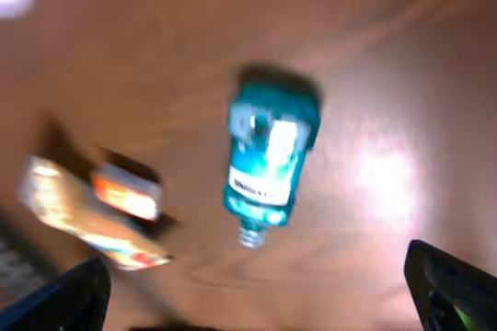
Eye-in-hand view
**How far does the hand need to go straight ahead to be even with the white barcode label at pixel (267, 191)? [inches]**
7 in

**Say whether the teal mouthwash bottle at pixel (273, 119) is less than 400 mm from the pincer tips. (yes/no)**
Yes

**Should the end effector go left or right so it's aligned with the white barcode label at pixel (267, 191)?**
Right

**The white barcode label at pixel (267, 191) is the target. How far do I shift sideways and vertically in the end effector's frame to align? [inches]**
Right: 1 in, down: 3 in

